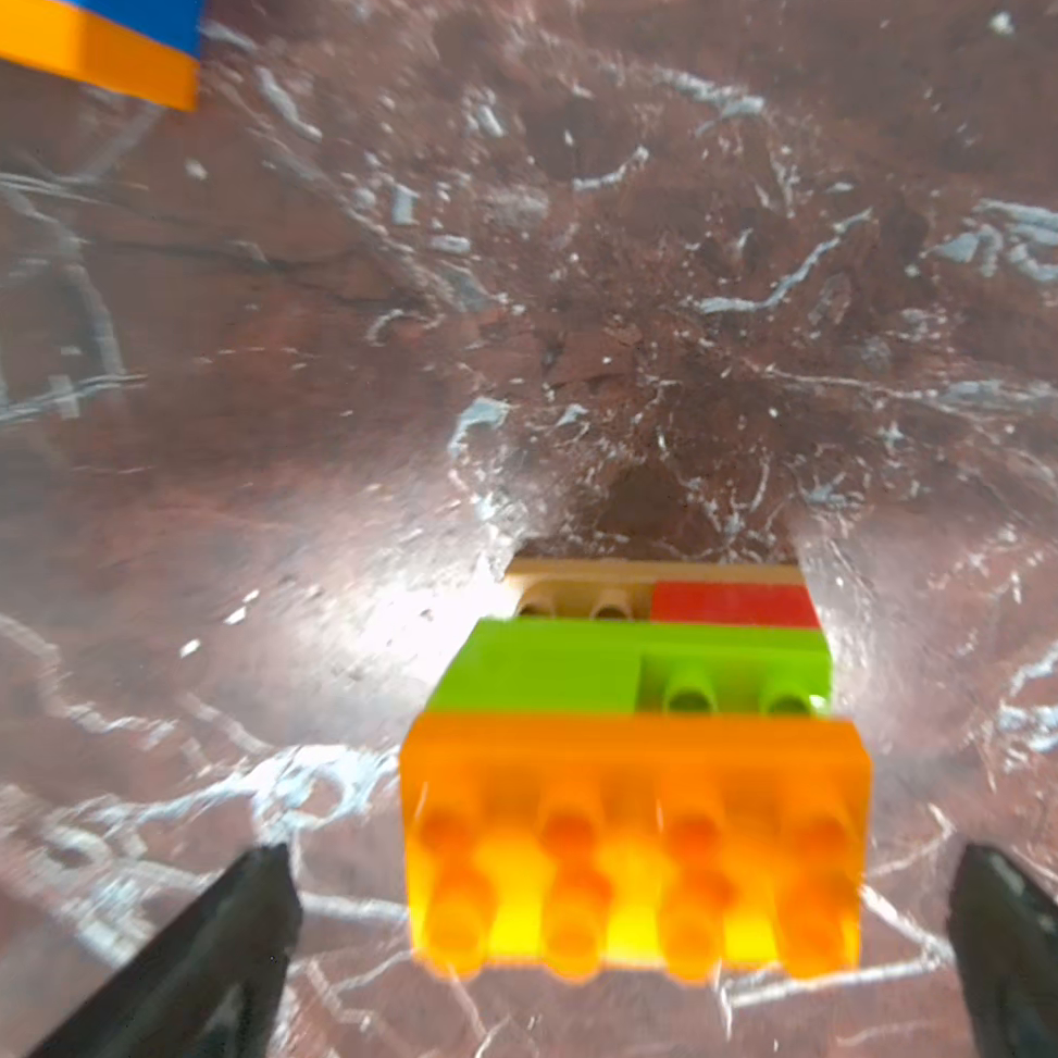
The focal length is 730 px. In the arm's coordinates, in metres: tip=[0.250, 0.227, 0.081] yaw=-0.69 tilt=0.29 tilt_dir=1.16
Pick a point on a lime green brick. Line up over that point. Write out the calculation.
Lime green brick: at (530, 664)
Spot straight below the gripper: (623, 868)
Offset right in the picture: about -0.018 m
Offset up in the picture: about 0.015 m
Picture right, in the arm's axes = (cos(yaw), sin(yaw)) = (cos(-0.69), sin(-0.69)) = (0.771, -0.637)
Picture up, in the arm's axes = (-sin(yaw), cos(yaw)) = (0.637, 0.771)
Move = offset right * picture right + offset up * picture up = -0.018 * (0.771, -0.637) + 0.015 * (0.637, 0.771) = (-0.004, 0.023) m
Target = tip + move = (0.250, 0.227) + (-0.004, 0.023) = (0.246, 0.250) m
Length of the move = sqrt((-0.004)^2 + 0.023^2) = 0.023 m
Lined up before moving (within 0.02 m)? 0.023 >= 0.02, so no
